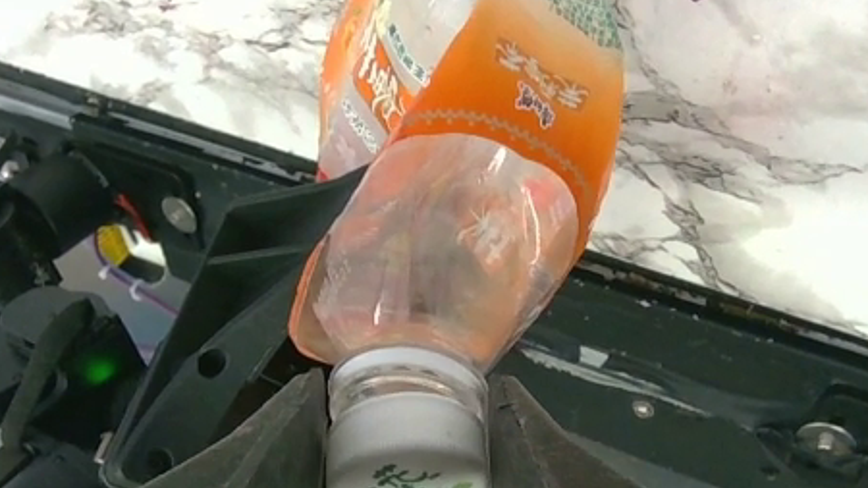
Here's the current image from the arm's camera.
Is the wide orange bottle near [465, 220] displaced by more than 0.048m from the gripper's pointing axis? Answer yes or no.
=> no
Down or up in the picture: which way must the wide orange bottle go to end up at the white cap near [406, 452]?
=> down
